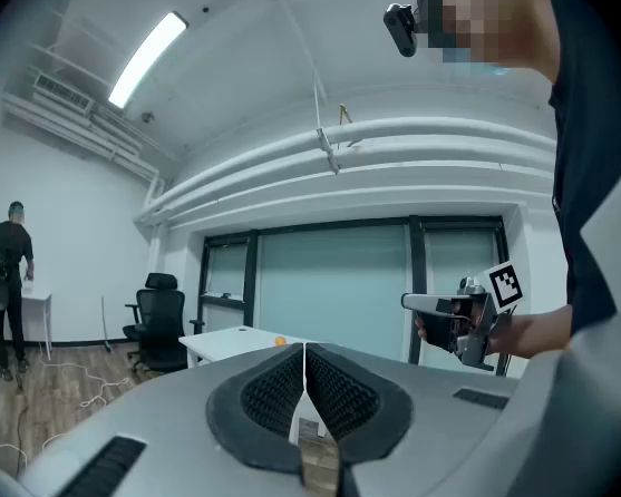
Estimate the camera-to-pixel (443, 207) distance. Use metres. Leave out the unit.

1.21

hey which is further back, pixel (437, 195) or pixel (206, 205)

pixel (206, 205)

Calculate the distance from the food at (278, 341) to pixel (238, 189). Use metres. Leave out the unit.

1.37

